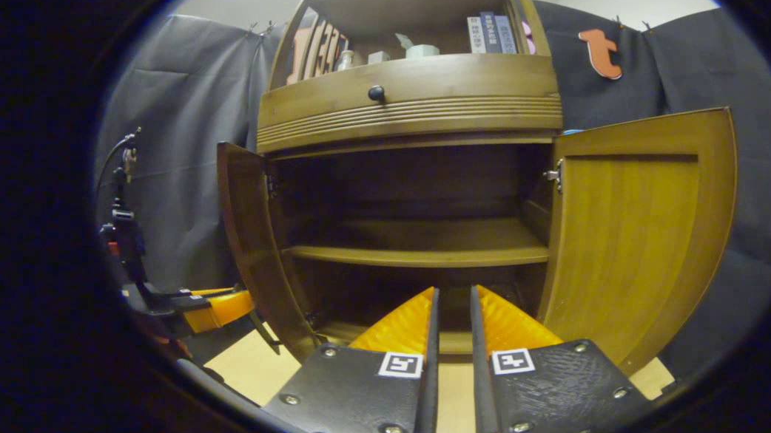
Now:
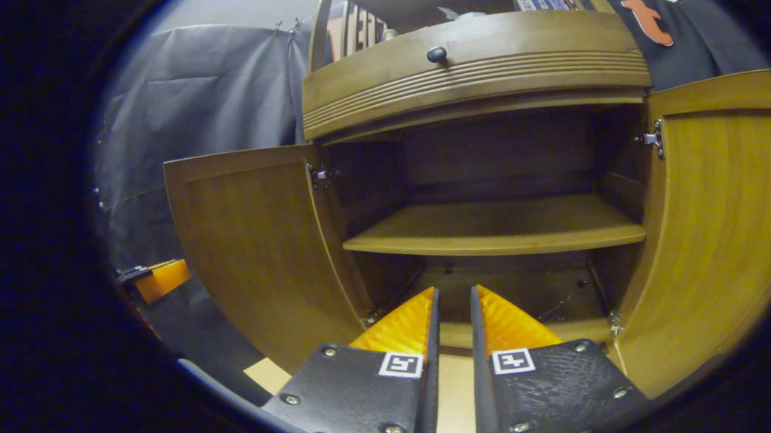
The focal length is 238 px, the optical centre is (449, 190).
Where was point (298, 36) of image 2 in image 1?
[267, 41]
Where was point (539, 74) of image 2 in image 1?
[459, 117]
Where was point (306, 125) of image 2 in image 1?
[260, 139]
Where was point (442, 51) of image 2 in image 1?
[381, 89]
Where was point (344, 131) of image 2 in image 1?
[292, 150]
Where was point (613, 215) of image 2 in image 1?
[526, 237]
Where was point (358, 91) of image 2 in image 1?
[307, 116]
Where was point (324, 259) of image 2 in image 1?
[274, 263]
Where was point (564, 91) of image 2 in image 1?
[479, 132]
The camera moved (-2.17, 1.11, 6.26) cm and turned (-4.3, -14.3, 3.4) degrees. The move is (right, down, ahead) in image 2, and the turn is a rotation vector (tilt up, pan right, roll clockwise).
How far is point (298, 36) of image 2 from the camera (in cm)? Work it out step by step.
Same point in image 1: (267, 41)
Lens distortion: too large to triangulate
Depth: about 69.2 cm
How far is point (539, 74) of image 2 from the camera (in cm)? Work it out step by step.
Same point in image 1: (459, 117)
Lens distortion: too large to triangulate
Depth: about 23.6 cm
